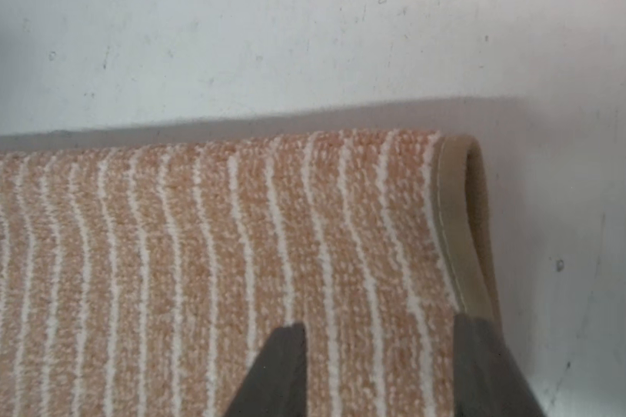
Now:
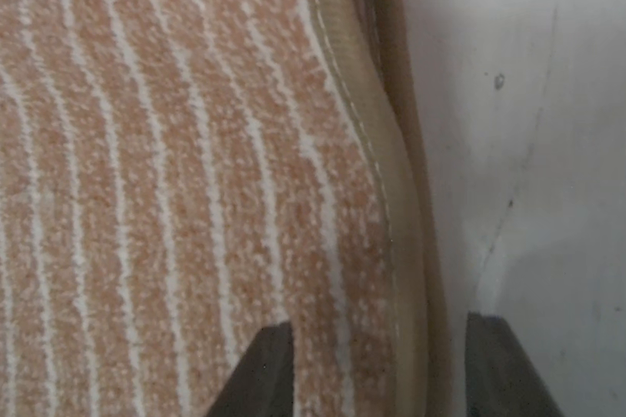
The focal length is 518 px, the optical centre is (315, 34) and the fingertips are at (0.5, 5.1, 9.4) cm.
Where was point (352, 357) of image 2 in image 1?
out of view
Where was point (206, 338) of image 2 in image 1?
out of view
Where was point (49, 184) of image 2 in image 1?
[191, 308]
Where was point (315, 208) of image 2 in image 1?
[415, 354]
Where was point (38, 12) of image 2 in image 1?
[209, 175]
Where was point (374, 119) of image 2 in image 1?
[473, 293]
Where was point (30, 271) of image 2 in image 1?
[166, 381]
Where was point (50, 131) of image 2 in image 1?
[197, 265]
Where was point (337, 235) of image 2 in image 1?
[433, 379]
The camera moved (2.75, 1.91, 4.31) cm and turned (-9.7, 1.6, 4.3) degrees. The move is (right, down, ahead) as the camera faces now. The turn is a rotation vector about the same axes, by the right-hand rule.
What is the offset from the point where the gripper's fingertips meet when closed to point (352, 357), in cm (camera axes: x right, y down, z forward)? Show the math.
Match in image 1: out of view, so can't triangulate
Depth by eye ≈ 10.0 cm
Right of the camera ≈ 0.7 cm
Down from the camera ≈ 5.8 cm
From the fingertips = (right, down, depth) − fingertips = (0.7, 5.8, 10.0) − (0.5, 5.1, 9.4) = (0.2, 0.7, 0.6) cm
If I closed now, would that point be between the fingertips? yes
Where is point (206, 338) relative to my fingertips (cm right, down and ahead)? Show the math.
Match in image 1: out of view, so can't triangulate
Depth by eye ≈ 11.2 cm
Right of the camera ≈ -2.4 cm
Down from the camera ≈ 6.1 cm
From the fingertips = (right, down, depth) − fingertips = (-2.4, 6.1, 11.2) − (0.5, 5.1, 9.4) = (-2.9, 1.0, 1.8) cm
If I closed now, would that point be between the fingertips? maybe
